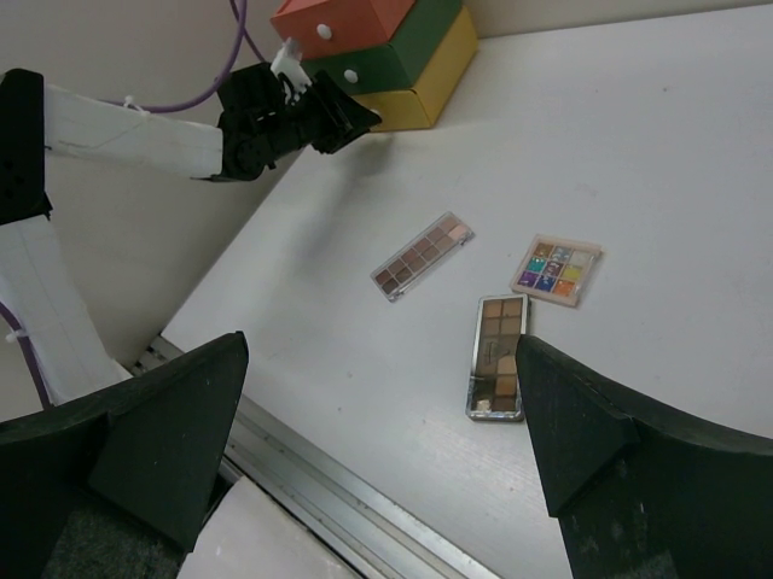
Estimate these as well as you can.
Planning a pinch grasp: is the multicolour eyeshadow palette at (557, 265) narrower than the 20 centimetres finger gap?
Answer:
Yes
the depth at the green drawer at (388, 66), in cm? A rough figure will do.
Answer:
Around 67 centimetres
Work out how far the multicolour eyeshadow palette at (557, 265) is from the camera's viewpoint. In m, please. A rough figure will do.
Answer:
Around 0.48 metres
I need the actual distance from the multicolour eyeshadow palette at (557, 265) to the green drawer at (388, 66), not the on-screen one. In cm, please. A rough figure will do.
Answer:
Around 39 centimetres
